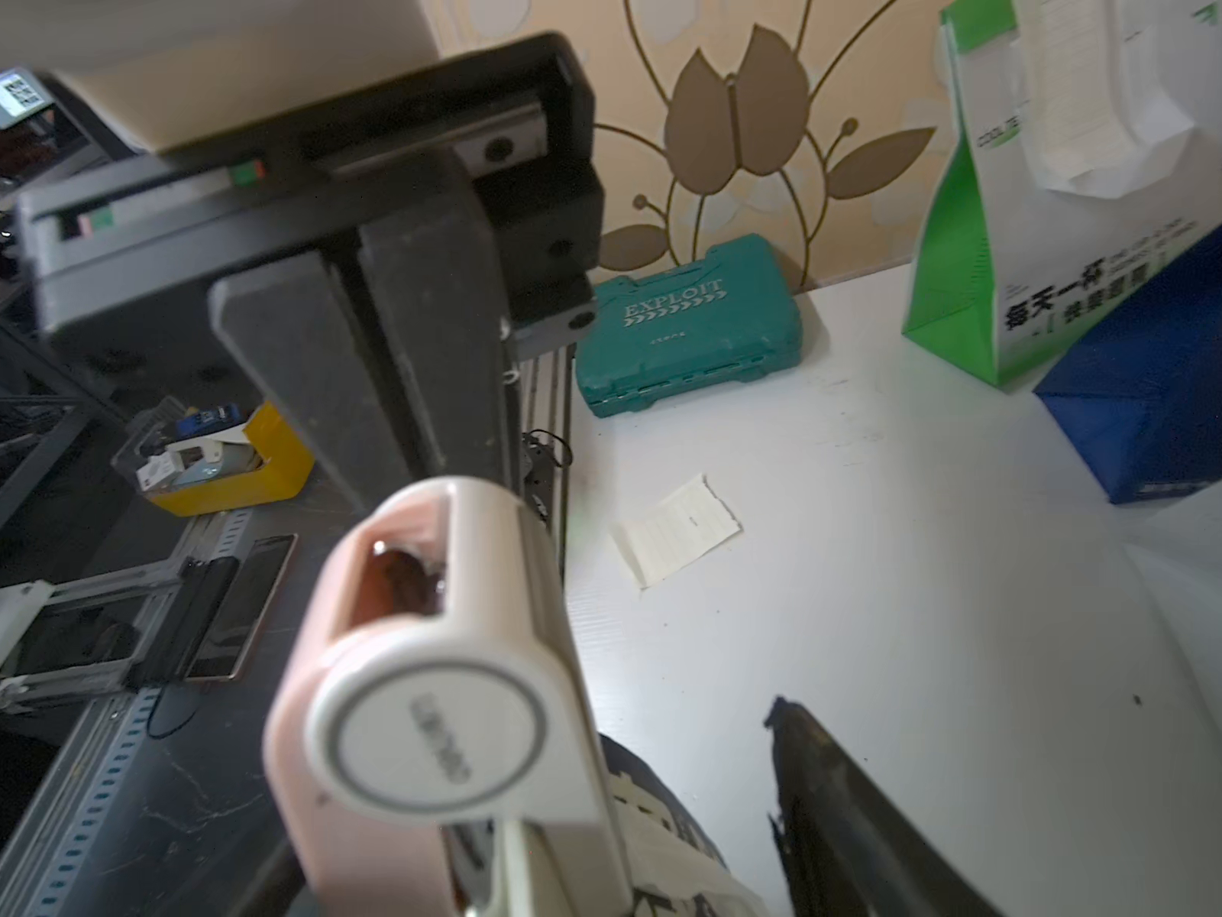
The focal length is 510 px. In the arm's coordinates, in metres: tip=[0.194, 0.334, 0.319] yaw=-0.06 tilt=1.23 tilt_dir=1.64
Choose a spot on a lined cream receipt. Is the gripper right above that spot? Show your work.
Lined cream receipt: pixel (657, 542)
Going straight down, the gripper lands at: (739, 891)
Offset right in the picture ≈ -0.024 m
Offset up in the picture ≈ 0.236 m
Picture right, in the arm's axes = (cos(yaw), sin(yaw)) = (cos(-0.06), sin(-0.06)) = (0.998, -0.060)
Picture up, in the arm's axes = (-sin(yaw), cos(yaw)) = (0.060, 0.998)
Move = offset right × picture right + offset up × picture up = -0.024 × (0.998, -0.060) + 0.236 × (0.060, 0.998) = (-0.010, 0.237) m
New position = tip + move = (0.194, 0.334) + (-0.010, 0.237) = (0.184, 0.571) m
Distance to move = √((-0.010)² + 0.237²) = 0.237 m
Lined up (within 0.02 m)? 0.237 ≥ 0.02, so no
